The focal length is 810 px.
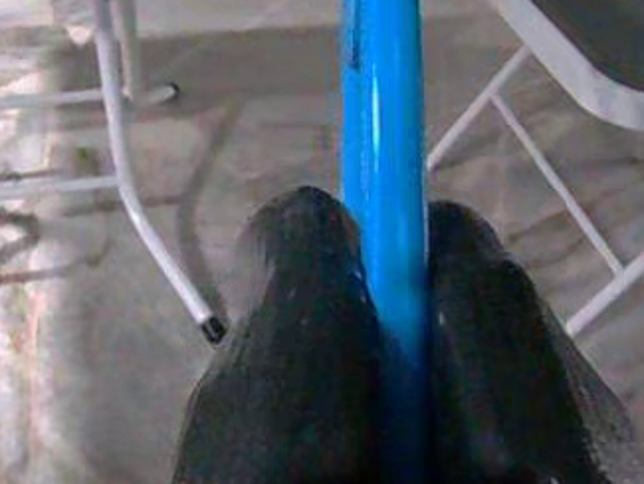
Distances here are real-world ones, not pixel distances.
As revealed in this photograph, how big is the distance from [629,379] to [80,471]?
0.663 metres

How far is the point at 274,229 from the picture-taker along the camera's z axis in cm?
8.4

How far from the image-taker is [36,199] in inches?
46.03

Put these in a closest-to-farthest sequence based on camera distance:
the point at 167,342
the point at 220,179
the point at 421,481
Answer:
the point at 421,481 < the point at 167,342 < the point at 220,179

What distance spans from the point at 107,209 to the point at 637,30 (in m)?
0.738

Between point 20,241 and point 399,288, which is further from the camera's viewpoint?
point 20,241

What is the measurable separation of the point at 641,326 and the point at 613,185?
30.0 centimetres

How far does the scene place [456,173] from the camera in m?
1.286

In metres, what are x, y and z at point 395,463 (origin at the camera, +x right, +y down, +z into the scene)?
(0.006, 0.019, 0.070)

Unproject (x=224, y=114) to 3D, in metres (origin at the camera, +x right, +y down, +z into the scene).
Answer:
(-0.164, -0.216, 1.354)

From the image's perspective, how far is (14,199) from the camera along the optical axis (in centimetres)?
110.1

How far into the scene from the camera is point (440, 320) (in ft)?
0.238

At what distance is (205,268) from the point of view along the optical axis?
108.8 cm

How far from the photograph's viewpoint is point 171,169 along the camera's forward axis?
4.065ft

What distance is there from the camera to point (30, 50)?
146.1cm

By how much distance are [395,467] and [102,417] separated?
2.959 ft

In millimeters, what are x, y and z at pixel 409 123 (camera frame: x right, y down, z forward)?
(9, -12, 82)

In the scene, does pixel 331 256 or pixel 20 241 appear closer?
pixel 331 256

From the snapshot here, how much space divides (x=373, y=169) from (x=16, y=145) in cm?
128.3

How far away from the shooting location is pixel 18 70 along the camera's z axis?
141.0 cm

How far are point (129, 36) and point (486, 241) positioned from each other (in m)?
1.000

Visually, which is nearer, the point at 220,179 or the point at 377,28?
the point at 377,28

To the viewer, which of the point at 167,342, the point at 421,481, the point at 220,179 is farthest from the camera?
the point at 220,179
